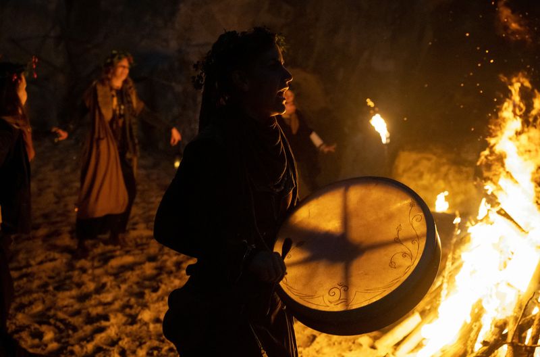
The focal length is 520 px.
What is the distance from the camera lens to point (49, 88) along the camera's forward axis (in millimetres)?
10906

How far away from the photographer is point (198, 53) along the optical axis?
8820 millimetres

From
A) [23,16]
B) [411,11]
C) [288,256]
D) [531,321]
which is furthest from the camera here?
[23,16]

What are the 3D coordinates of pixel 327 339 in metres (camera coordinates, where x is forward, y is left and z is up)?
(4.22, -0.47, -1.31)

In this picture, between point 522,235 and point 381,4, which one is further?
point 381,4

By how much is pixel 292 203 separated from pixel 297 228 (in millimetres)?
146

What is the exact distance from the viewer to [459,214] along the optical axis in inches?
214

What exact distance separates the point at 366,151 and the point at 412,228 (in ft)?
16.3

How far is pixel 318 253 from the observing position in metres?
2.26

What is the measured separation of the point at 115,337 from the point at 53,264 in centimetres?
164

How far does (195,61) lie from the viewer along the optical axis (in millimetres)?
8789

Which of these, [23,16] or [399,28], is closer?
[399,28]

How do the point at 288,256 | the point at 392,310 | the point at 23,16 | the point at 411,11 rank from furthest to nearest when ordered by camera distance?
the point at 23,16
the point at 411,11
the point at 288,256
the point at 392,310

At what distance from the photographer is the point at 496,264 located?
12.3ft

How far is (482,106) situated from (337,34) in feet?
8.27

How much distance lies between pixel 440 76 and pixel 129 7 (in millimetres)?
6809

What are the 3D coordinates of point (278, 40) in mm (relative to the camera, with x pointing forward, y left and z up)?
(2348, -38, 625)

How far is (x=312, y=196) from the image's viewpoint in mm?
2416

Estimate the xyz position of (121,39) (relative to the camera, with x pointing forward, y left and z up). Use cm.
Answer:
(1045, 299, 280)

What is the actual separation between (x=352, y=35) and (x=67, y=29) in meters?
6.93

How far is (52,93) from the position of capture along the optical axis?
10.9m

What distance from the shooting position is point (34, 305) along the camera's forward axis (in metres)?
4.64

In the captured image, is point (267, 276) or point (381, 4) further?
point (381, 4)
